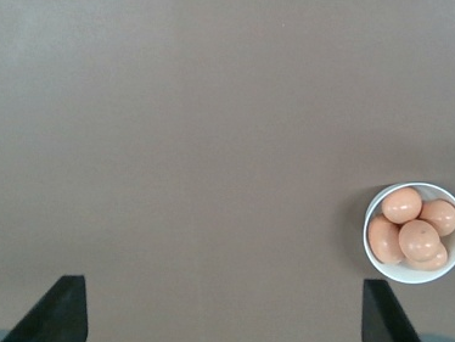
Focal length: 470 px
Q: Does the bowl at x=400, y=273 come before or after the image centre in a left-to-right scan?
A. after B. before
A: A
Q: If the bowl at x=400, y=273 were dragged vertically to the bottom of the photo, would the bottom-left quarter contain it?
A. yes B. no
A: B
